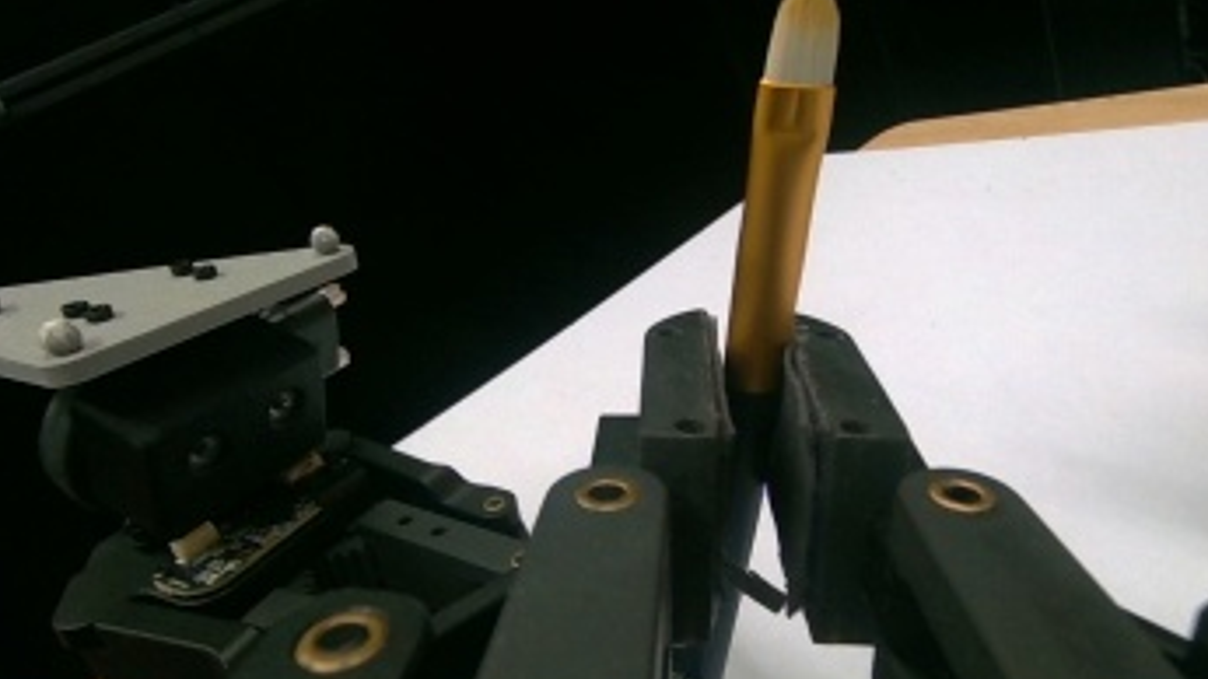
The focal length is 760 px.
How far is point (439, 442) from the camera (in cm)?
46.8
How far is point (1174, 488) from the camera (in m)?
0.21
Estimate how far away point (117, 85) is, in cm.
83.7
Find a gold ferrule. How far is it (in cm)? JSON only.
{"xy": [793, 106], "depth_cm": 8.9}
